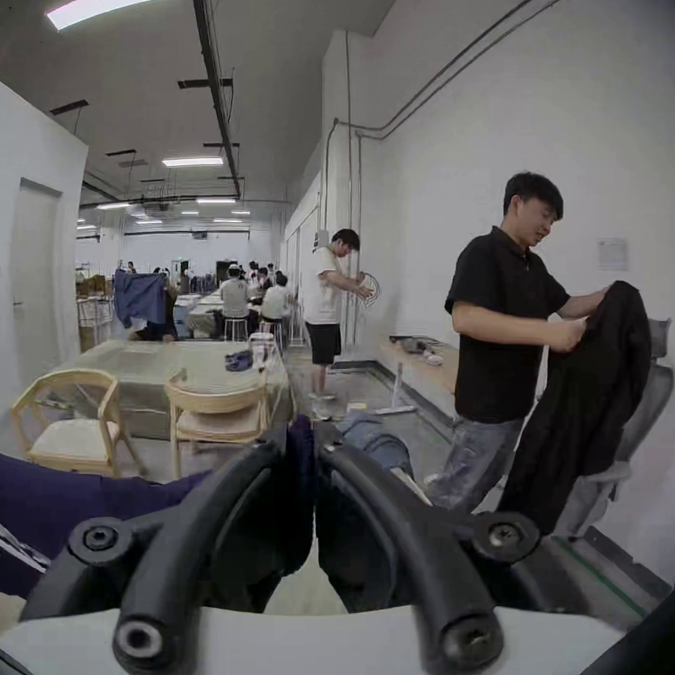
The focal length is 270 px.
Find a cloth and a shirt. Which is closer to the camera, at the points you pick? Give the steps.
Cloth: pixel (501, 276), depth ≈ 76.7 cm
Shirt: pixel (321, 297), depth ≈ 248.8 cm
Depths: 76.7 < 248.8
Closer: cloth
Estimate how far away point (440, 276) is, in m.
2.158
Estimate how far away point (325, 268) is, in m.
2.471
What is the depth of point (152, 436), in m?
1.688
